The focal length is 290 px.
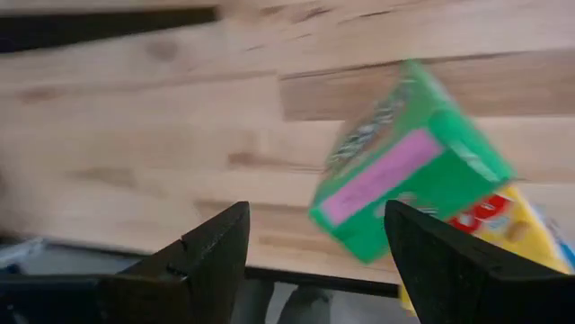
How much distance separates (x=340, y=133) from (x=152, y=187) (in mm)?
230

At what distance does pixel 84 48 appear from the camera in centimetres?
27.0

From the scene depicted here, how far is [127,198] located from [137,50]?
0.624 ft

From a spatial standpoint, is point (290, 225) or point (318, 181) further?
point (290, 225)

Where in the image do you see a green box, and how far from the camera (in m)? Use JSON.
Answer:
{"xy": [409, 162], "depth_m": 0.107}

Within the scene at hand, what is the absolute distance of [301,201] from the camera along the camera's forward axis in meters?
0.29

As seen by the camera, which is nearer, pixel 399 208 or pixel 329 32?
pixel 399 208

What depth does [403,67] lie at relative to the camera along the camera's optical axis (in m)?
0.20

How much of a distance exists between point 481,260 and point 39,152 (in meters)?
0.47

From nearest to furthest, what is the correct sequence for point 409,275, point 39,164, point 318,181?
point 409,275, point 318,181, point 39,164

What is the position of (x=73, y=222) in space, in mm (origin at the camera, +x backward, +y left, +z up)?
(-421, 321, -87)

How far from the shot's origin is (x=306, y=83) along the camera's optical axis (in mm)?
230

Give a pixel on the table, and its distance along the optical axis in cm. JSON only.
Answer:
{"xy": [135, 135], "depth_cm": 30.6}

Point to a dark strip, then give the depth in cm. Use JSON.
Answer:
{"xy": [99, 26], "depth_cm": 25.5}

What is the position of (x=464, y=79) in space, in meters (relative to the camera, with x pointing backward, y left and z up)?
(-0.199, -0.119, 0.057)

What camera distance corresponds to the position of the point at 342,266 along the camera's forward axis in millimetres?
315

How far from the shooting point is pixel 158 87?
0.27m

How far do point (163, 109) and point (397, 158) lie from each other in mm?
243

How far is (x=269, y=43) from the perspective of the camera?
0.732 ft

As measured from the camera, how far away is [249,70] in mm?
238

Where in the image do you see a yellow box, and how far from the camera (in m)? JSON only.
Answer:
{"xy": [503, 224], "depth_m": 0.146}
